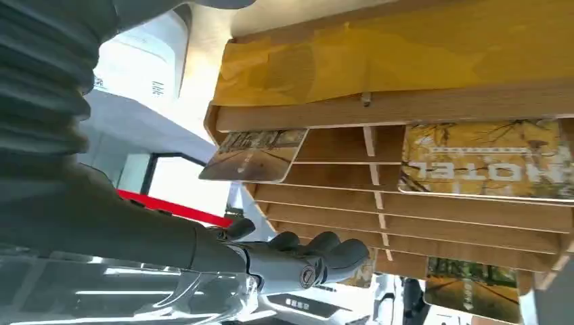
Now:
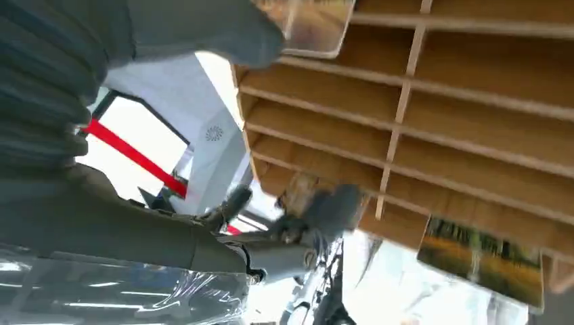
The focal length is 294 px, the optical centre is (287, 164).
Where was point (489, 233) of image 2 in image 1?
[473, 262]
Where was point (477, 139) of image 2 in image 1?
[433, 214]
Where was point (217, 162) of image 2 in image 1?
hidden
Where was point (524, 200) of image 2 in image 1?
[485, 241]
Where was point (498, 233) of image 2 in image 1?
[481, 262]
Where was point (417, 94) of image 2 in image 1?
[385, 185]
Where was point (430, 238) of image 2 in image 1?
[432, 278]
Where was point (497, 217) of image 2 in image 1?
[478, 248]
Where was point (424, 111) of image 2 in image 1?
[393, 198]
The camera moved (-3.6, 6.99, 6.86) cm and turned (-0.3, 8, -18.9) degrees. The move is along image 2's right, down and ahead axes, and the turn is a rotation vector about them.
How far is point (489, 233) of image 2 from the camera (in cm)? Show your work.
Same point in image 1: (473, 262)
Lens distortion: small
With the camera's turn undone = (473, 262) rotated by (0.3, -8, 18.9) degrees = (383, 299)
Shift in x = 383 - 489 = -106 px
Pixels from centre = 383 - 287 = 96 px
Depth = (focal length * move right - pixels from centre * move ahead) / shift = (294 * (-3.6) - 96 * 6.86) / (-106) = (-1058.4 - 658.56) / (-106) = -1716.96 / (-106) = 16.2 cm
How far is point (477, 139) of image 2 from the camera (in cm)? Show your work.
Same point in image 1: (433, 214)
Lens distortion: small
With the camera's turn undone = (433, 214) rotated by (0.3, -8, 18.9) degrees = (363, 246)
Shift in x = 363 - 477 = -114 px
Pixels from centre = 363 - 287 = 76 px
Depth = (focal length * move right - pixels from centre * move ahead) / shift = (294 * (-3.6) - 76 * 6.86) / (-114) = (-1058.4 - 521.36) / (-114) = -1579.76 / (-114) = 13.9 cm
